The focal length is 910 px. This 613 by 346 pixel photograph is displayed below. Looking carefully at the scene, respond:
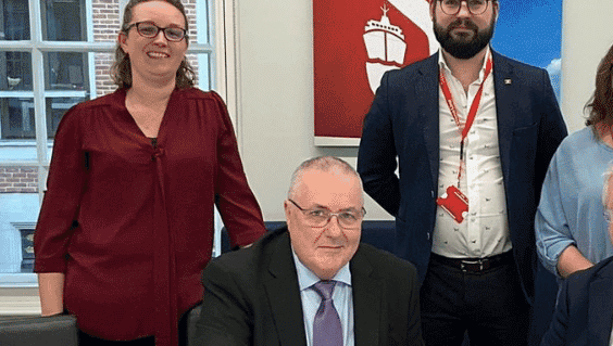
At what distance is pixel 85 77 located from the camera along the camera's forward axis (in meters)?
4.09

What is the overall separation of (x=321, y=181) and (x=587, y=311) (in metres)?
0.66

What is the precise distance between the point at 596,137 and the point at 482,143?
32 cm

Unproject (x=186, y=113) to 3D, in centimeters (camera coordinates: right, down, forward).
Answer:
(-32, -16, 257)

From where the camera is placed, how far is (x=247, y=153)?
12.9ft

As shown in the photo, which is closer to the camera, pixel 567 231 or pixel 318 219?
pixel 318 219

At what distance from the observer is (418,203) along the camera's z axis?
102 inches

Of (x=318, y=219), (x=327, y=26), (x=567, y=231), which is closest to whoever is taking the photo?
(x=318, y=219)

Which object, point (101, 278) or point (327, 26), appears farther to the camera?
point (327, 26)

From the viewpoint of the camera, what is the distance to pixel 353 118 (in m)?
3.86

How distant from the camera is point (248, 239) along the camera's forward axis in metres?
2.67

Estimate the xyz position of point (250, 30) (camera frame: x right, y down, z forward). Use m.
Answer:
(-0.22, -0.59, 3.88)

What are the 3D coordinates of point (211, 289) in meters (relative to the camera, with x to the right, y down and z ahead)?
(-0.20, 0.25, 2.00)

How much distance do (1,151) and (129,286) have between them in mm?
1907

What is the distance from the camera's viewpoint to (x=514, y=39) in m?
3.78

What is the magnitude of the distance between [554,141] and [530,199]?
20 centimetres

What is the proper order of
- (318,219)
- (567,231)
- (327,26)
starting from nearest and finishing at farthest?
(318,219) → (567,231) → (327,26)

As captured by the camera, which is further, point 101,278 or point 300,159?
point 300,159

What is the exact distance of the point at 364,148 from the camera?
9.22 feet

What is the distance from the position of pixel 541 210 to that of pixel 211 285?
1.01m

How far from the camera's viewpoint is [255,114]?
3.91 meters

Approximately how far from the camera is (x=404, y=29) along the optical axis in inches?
150

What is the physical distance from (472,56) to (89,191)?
44.2 inches
